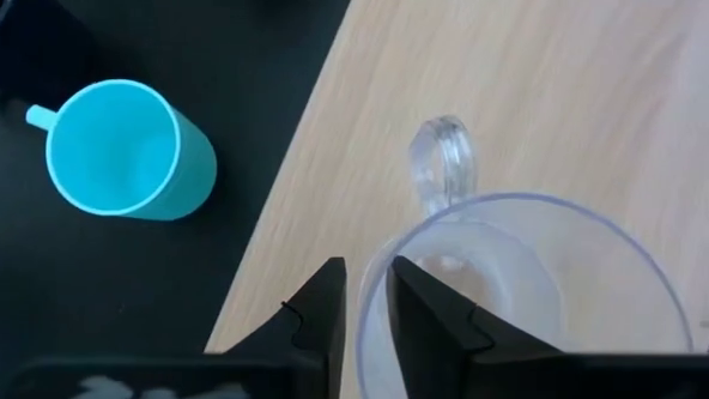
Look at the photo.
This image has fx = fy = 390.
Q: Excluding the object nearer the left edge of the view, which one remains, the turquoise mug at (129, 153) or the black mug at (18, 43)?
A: The turquoise mug
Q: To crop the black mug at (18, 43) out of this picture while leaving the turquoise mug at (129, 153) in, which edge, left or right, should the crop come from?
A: Left
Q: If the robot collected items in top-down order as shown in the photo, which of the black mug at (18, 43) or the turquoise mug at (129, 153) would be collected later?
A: The turquoise mug
